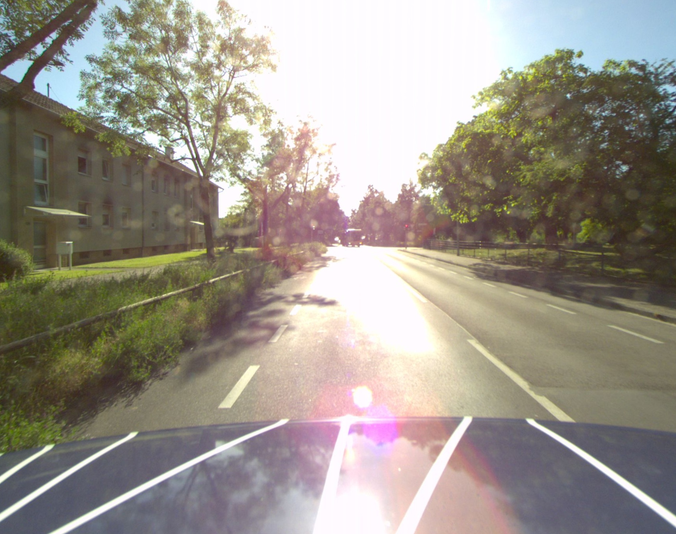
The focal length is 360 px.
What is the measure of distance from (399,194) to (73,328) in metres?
77.6

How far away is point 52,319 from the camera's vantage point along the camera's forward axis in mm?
4908

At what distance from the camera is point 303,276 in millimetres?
15457

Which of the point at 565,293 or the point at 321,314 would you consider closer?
the point at 321,314

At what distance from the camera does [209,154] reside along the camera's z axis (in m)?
14.6

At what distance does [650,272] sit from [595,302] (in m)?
5.17

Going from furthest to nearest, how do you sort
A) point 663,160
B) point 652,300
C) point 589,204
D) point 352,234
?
point 352,234 → point 589,204 → point 663,160 → point 652,300

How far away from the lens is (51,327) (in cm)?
424

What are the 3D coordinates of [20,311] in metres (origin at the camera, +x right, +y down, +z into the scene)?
(-4.30, 0.58, 5.04)

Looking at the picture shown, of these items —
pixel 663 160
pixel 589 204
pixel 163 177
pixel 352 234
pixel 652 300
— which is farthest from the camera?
pixel 352 234

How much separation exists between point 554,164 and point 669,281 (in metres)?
5.05

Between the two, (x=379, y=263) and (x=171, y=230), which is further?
(x=171, y=230)

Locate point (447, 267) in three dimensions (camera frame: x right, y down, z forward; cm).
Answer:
(611, -3, 1974)

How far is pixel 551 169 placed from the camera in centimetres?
1239

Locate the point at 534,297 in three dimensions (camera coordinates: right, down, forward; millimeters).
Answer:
(5740, 863, 10314)

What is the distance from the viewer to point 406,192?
7713cm

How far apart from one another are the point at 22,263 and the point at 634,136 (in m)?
20.9

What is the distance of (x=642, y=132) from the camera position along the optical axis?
11145mm

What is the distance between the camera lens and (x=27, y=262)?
40.7ft

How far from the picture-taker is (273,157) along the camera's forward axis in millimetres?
21390

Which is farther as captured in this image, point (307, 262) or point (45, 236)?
point (307, 262)

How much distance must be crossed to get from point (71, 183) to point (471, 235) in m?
30.9

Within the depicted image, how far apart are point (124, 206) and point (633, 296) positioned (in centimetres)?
2551
